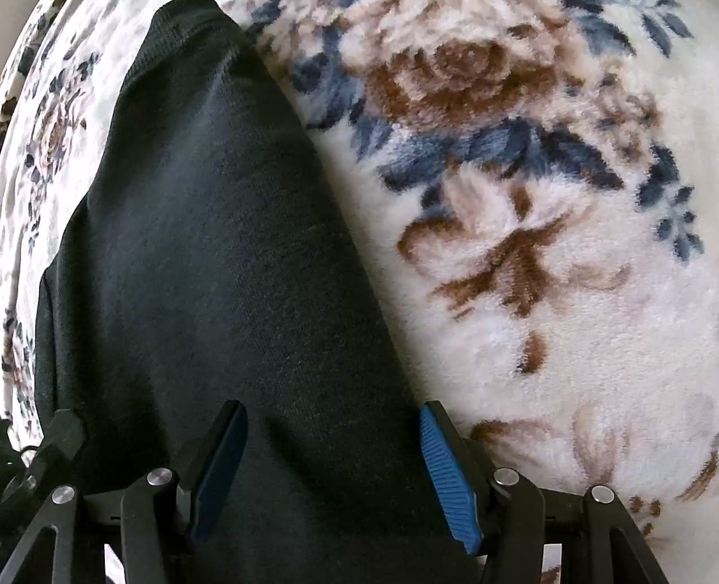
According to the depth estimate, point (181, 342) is 14.9 centimeters from the camera.
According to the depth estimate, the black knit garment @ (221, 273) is 13.5 centimeters from the camera.
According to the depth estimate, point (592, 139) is 9.7 centimeters from the camera.
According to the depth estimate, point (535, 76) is 10.2 centimeters from the camera.
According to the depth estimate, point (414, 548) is 11.3 centimeters from the camera.
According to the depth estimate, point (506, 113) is 11.0 centimeters from the camera.
